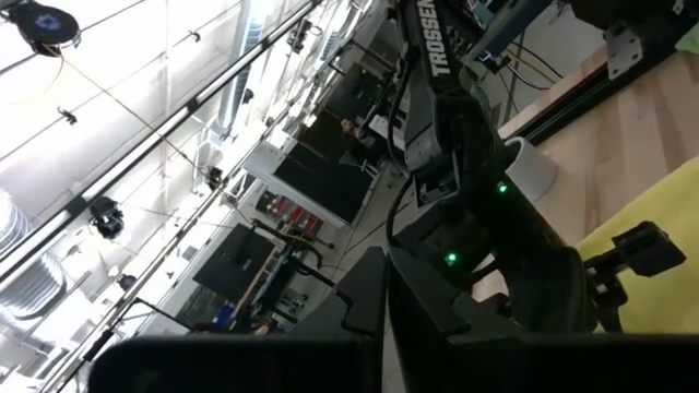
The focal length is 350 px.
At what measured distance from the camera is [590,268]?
30.9 centimetres

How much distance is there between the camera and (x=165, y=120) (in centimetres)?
288.8

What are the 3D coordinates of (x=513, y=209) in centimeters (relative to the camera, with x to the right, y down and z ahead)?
(14.0, 0.8, 30.6)

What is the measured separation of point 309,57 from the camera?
503.2 centimetres

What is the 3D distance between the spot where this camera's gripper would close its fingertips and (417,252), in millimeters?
182

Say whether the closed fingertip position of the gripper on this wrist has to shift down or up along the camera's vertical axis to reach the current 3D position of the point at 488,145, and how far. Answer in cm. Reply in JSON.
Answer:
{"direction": "up", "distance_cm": 6.6}

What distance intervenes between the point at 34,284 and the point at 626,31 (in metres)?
4.362

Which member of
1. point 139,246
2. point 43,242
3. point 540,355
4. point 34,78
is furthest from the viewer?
point 139,246

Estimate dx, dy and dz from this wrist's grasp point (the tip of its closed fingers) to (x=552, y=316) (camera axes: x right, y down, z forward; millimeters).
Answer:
(134, 65, 143)

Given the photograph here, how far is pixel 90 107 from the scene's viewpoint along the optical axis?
121.79 inches

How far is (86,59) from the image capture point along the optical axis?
2.854m

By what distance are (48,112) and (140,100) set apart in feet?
2.952

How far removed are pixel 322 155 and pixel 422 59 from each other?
4.770 m

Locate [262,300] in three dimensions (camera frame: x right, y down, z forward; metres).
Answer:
(-0.787, 0.886, 3.092)

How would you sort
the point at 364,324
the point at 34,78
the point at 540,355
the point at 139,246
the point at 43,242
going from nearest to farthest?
the point at 540,355, the point at 364,324, the point at 43,242, the point at 34,78, the point at 139,246

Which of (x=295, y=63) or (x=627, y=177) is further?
(x=295, y=63)

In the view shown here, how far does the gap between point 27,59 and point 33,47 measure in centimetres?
46.0

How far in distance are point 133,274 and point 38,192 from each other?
5.927 feet

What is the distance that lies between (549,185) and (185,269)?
480.5 cm

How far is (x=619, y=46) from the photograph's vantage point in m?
0.573

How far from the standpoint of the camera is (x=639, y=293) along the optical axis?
0.343 meters

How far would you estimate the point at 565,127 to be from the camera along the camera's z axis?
24.87 inches

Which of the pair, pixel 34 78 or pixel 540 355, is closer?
pixel 540 355

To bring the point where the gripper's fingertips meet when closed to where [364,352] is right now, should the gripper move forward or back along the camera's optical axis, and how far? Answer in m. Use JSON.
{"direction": "back", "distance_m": 0.074}

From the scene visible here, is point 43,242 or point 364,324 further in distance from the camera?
point 43,242

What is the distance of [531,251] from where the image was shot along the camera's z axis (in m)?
0.300

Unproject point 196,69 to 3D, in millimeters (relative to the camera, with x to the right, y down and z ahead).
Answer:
(-1813, -1511, 4071)
